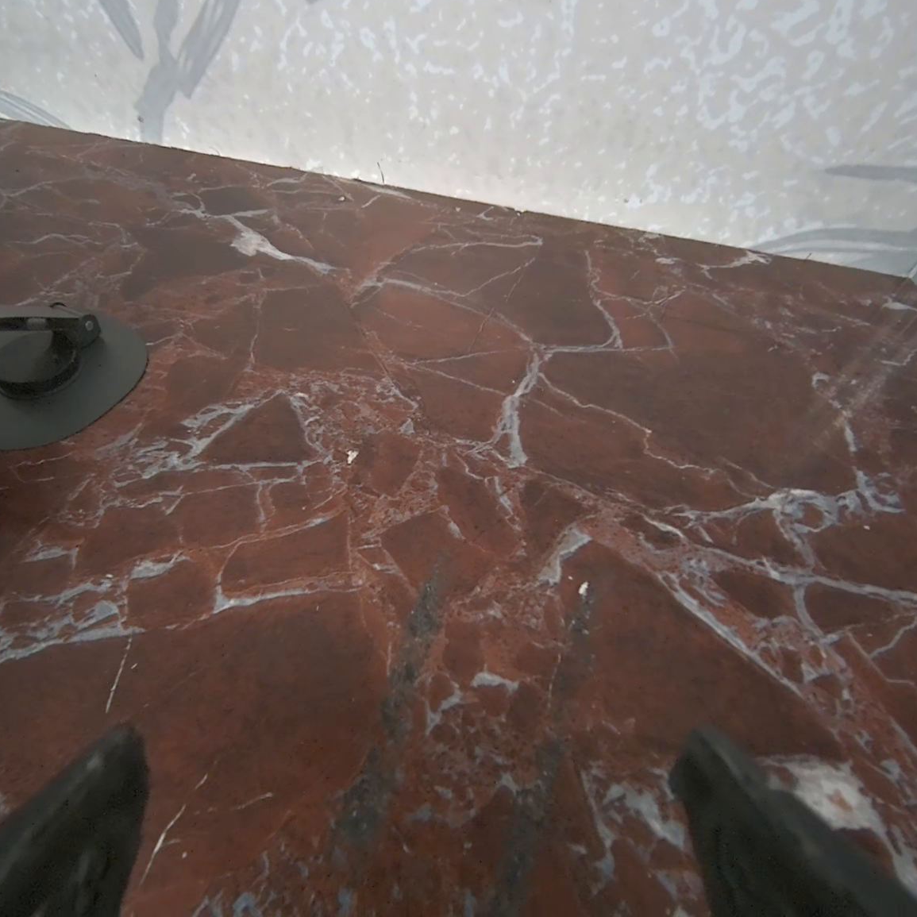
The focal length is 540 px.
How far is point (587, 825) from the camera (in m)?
0.150
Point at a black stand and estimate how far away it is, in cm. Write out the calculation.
Pixel: (67, 363)
Opposite edges: (8, 449), (76, 313)
Size in the image = √((76 - 8)² + (449 - 313)²) = 152 px
Physical size ≈ 6.3 cm
Distance from the camera = focal length × physical size / size in the image = 540 × 6.3 / 152 = 22.4 cm
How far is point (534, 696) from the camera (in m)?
0.170
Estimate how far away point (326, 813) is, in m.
0.145
